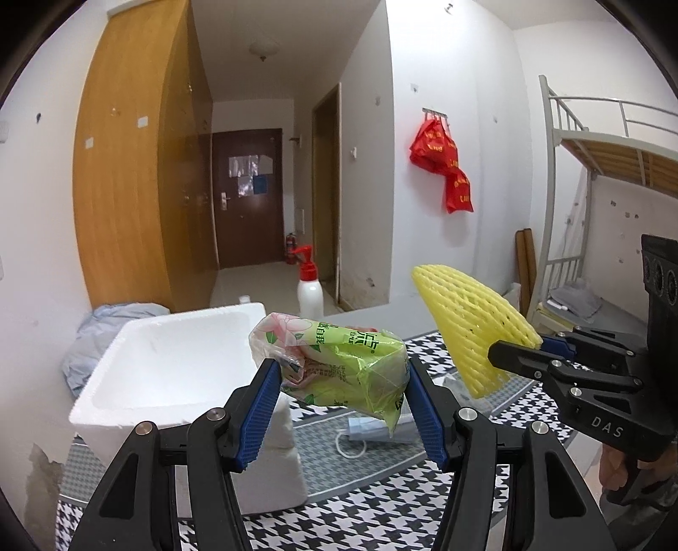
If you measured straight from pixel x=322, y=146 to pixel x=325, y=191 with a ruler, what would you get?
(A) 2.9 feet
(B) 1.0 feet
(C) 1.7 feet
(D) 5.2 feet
(C) 1.7 feet
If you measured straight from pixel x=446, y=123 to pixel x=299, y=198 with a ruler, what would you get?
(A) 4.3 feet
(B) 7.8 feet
(B) 7.8 feet
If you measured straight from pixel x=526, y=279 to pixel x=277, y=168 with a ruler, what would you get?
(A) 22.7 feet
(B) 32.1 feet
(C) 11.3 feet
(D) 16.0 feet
(C) 11.3 feet
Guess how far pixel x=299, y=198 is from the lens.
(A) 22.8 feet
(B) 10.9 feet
(B) 10.9 feet
